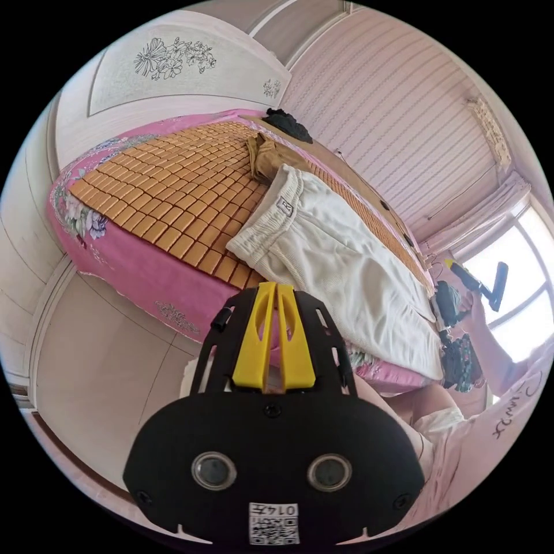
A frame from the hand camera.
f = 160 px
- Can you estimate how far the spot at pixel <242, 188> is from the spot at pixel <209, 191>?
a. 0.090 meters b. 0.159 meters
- a
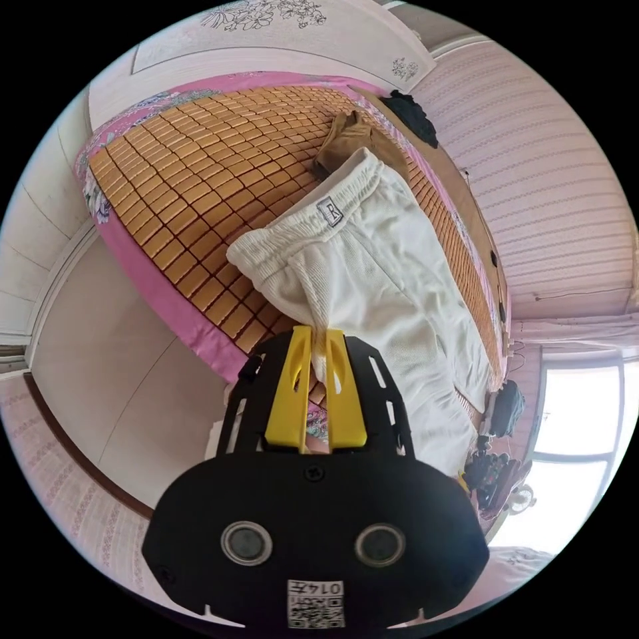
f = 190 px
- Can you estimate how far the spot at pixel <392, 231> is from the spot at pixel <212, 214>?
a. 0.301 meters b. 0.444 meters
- a
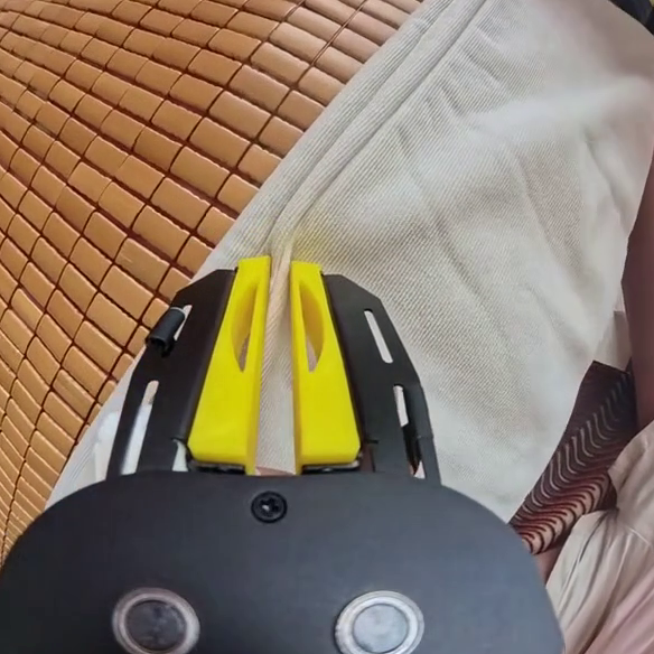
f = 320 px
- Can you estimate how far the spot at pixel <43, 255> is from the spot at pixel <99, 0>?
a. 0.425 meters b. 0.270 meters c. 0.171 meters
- b
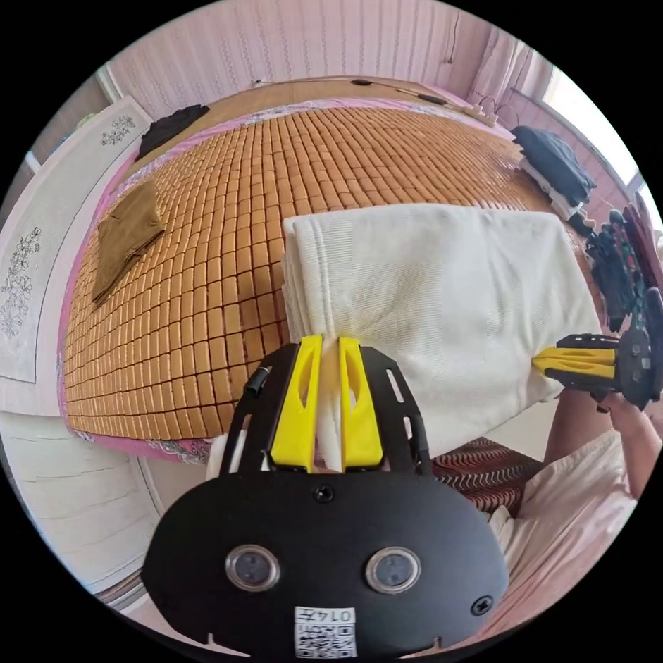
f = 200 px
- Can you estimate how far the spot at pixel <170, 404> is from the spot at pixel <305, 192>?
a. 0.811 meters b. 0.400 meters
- b
